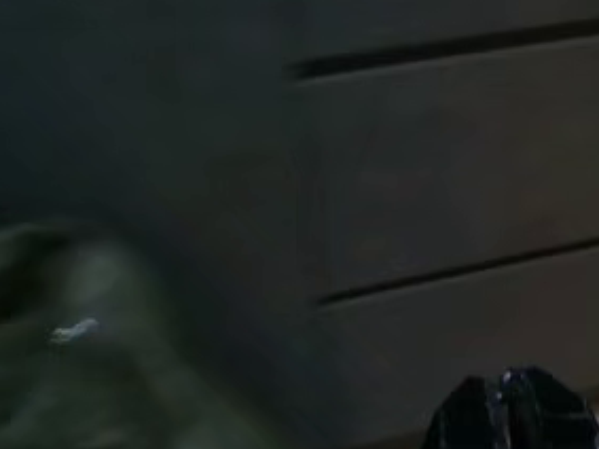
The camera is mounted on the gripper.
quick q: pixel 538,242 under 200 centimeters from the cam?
Yes
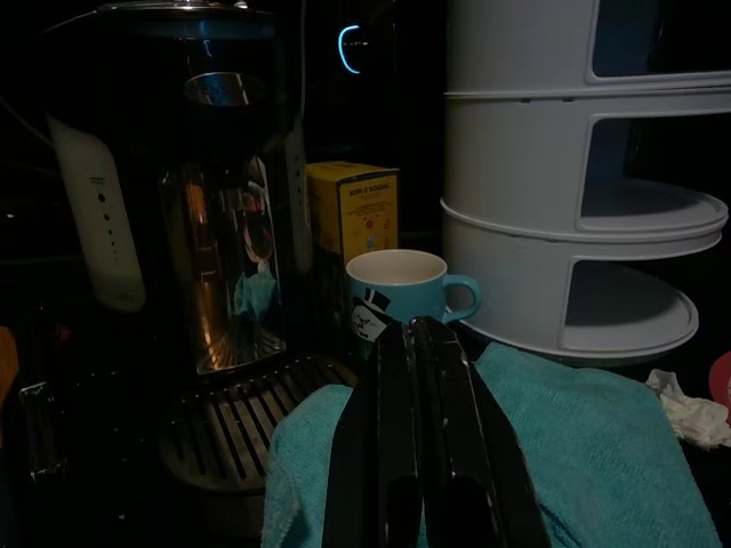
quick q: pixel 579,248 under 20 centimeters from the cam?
No
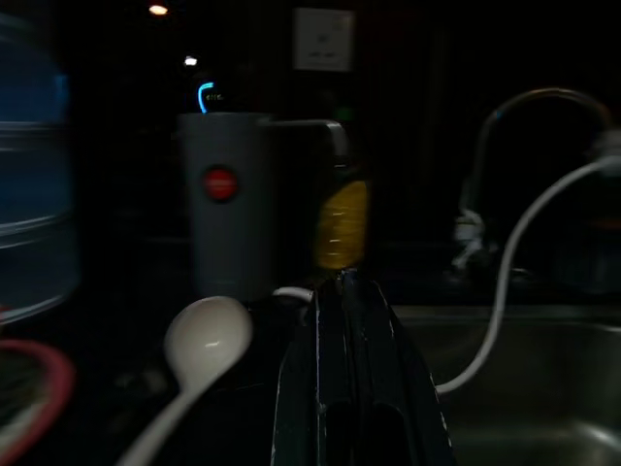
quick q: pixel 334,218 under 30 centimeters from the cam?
No
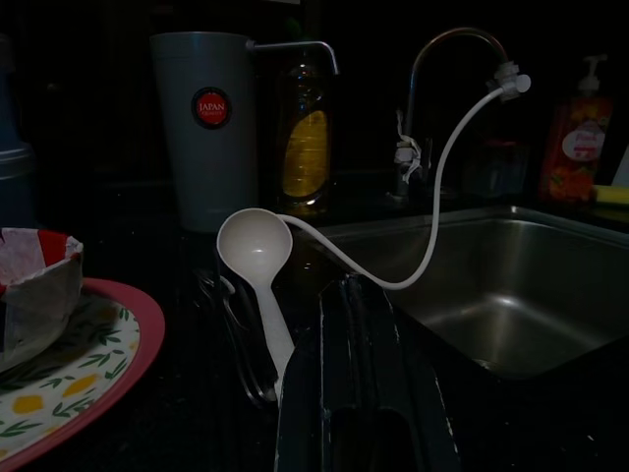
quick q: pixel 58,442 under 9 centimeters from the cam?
No
